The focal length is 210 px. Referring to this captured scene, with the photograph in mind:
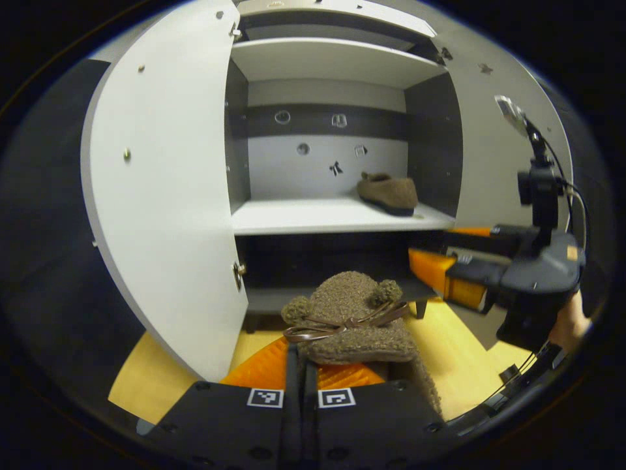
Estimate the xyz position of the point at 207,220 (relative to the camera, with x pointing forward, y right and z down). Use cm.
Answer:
(25.7, -14.4, -2.3)

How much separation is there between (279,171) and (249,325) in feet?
1.631

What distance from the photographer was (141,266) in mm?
127

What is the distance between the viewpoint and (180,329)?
16.6 cm

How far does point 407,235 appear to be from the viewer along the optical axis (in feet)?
2.085

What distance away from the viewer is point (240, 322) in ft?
1.161

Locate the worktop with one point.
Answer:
(158, 382)

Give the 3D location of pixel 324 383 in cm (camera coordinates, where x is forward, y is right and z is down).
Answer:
(7.2, 0.6, 7.7)

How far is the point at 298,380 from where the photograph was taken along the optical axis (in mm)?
74

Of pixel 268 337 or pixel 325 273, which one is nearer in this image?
pixel 268 337

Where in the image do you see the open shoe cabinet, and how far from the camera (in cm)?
(334, 218), 41.5 cm

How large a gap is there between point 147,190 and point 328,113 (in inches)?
22.56

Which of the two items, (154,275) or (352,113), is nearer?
(154,275)

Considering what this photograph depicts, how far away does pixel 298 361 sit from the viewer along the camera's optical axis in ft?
0.297

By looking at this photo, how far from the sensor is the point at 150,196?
0.139m

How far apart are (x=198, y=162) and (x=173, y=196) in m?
0.077

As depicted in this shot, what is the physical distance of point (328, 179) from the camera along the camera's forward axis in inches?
24.35

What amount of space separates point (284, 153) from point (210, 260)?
1.473ft
